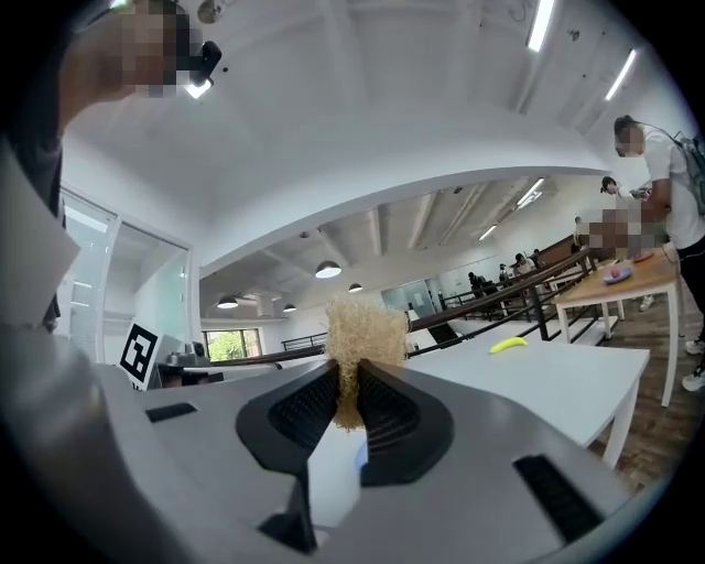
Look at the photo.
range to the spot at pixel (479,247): 5294 mm
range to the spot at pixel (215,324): 4353 mm
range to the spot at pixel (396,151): 1562 mm
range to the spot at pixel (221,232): 1832 mm
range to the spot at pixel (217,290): 4508 mm
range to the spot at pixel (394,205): 4271 mm
